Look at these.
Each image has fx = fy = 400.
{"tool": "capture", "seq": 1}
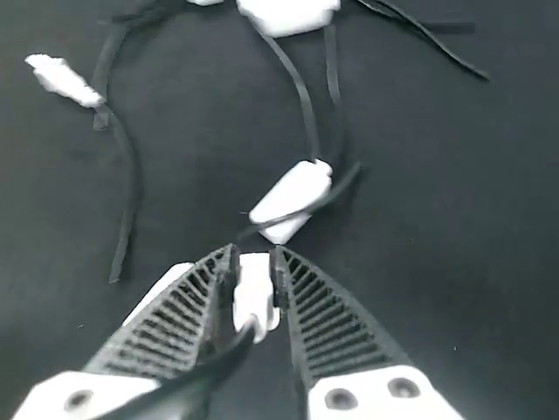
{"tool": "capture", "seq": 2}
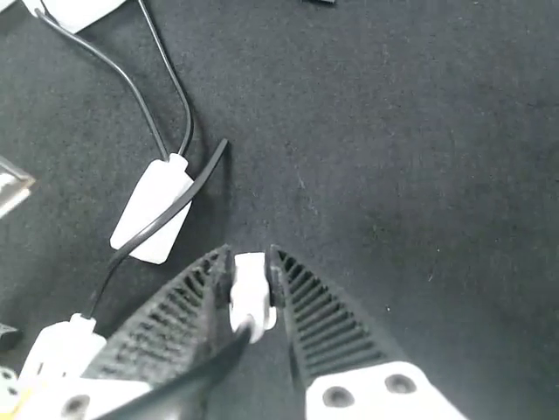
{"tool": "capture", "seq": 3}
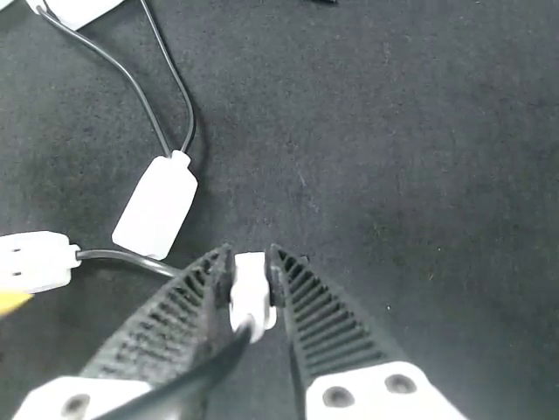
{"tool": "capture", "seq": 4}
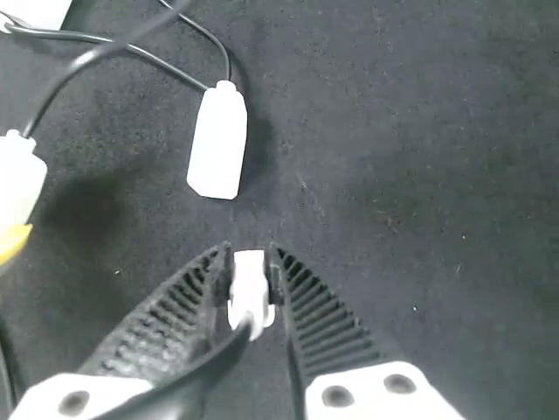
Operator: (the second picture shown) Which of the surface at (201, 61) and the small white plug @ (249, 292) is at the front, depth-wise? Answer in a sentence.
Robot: The small white plug @ (249, 292) is closest.
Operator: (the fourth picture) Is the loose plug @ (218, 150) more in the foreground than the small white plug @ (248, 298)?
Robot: No.
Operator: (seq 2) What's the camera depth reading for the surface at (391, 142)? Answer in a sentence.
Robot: It's about 0.225 meters away.
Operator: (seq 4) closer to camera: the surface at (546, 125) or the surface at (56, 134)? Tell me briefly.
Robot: Should be the surface at (546, 125).
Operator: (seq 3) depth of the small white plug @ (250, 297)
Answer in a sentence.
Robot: It's 0.117 meters away.
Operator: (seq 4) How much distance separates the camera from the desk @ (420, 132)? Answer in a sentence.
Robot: It's 0.198 meters away.
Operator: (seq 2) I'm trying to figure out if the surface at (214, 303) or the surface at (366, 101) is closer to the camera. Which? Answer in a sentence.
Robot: I'd say the surface at (214, 303).
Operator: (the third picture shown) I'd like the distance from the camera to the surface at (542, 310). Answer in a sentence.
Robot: I'd say 0.203 meters.
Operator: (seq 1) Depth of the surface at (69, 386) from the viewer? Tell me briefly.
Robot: About 0.074 meters.
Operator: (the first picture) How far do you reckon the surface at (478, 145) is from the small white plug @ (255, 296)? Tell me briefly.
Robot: Roughly 0.216 meters.
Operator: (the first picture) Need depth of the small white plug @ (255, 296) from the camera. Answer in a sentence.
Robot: Its depth is about 0.118 meters.
